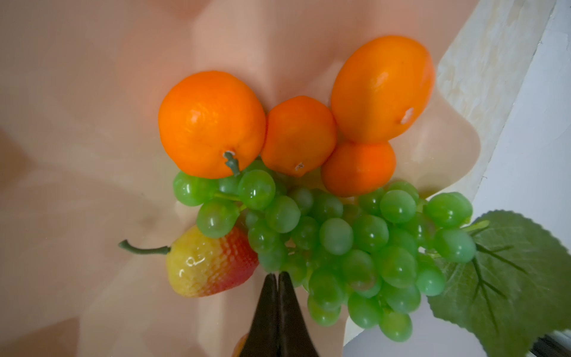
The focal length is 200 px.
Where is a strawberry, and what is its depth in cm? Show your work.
Position in the image: (209, 266)
Edge pixels: (185, 232), (198, 297)
Size in pixels = √((198 - 185)² + (297 - 232)²) = 66 px
True size ≈ 3.3 cm
Depth = focal length × true size / size in pixels = 200 × 3.3 / 66 = 10.0 cm
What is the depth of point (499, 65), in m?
0.245
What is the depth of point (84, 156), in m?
0.075
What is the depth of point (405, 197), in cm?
11.6
